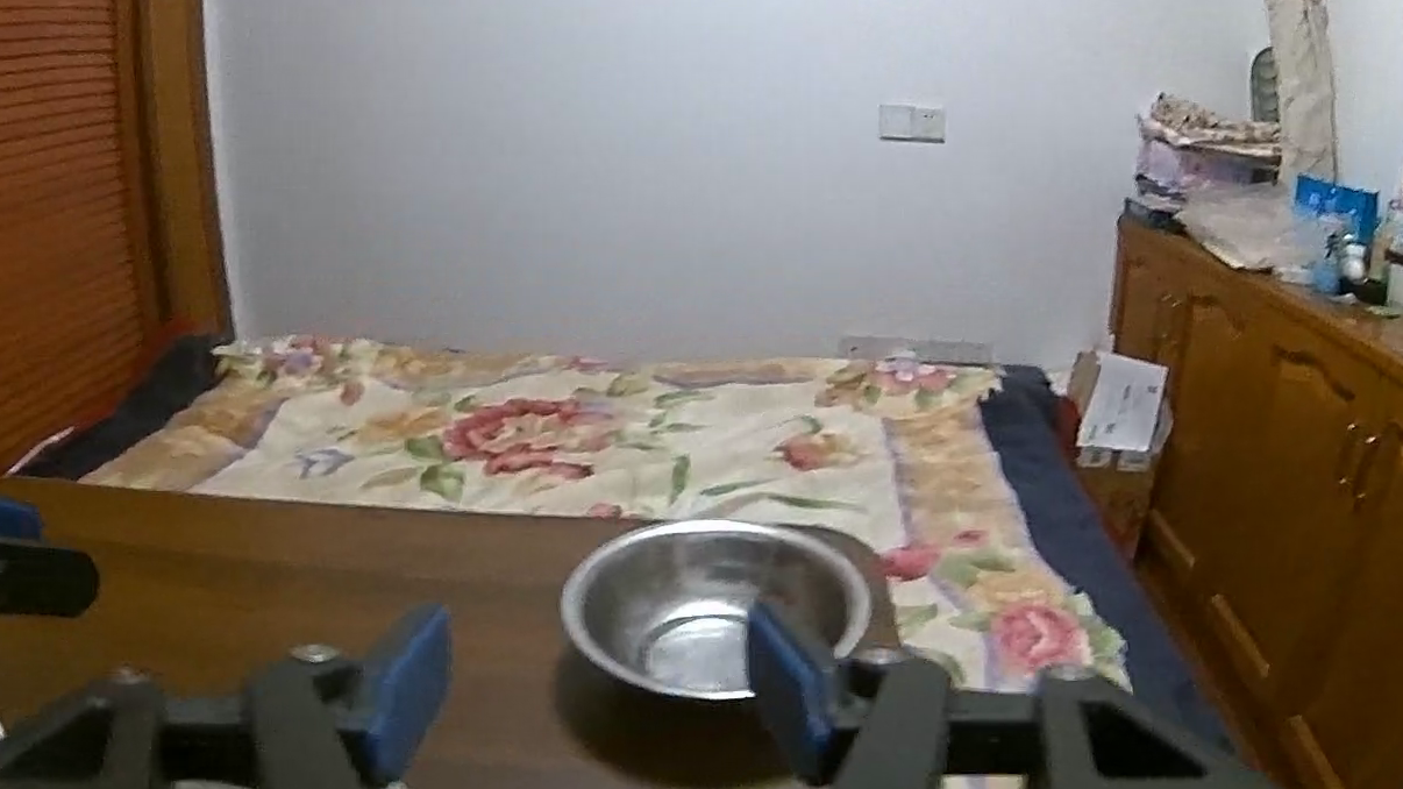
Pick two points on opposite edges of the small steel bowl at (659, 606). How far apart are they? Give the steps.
Actual size ≈ 13.5 cm
Edges: (561, 609), (870, 609)
Size in pixels = 870 − 561 = 309 px
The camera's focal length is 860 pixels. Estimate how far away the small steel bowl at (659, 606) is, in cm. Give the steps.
Depth = focal length × actual size / size in pixels = 860 × 13.5 / 309 = 37.6 cm
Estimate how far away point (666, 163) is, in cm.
216.1
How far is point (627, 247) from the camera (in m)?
2.261
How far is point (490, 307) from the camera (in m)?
2.385
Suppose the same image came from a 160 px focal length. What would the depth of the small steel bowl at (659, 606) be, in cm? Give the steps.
Depth = focal length × actual size / size in pixels = 160 × 13.5 / 309 = 7.0 cm
